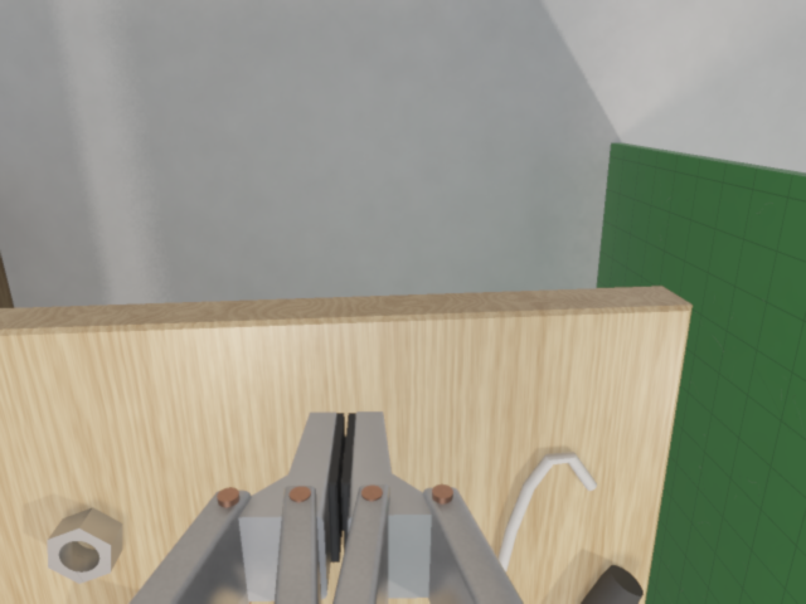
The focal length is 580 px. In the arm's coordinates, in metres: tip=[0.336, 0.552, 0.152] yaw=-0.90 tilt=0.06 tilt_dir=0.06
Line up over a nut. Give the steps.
Nut: pixel (81, 556)
Going straight down, the gripper lands at: (352, 338)
Offset right in the image ≈ -0.121 m
Offset up in the image ≈ -0.101 m
Image right, in the arm's axes = (cos(yaw), sin(yaw)) = (cos(-0.90), sin(-0.90)) = (0.622, -0.783)
Image up, in the arm's axes = (-sin(yaw), cos(yaw)) = (0.783, 0.622)
Move = offset right × image right + offset up × image up = -0.121 × (0.622, -0.783) + (-0.101) × (0.783, 0.622) = (-0.154, 0.032) m
New position = tip + move = (0.336, 0.552) + (-0.154, 0.032) = (0.182, 0.584) m
Distance to move = √((-0.154)² + 0.032²) = 0.157 m
Already lined up (within 0.02 m)? 0.157 ≥ 0.02, so no
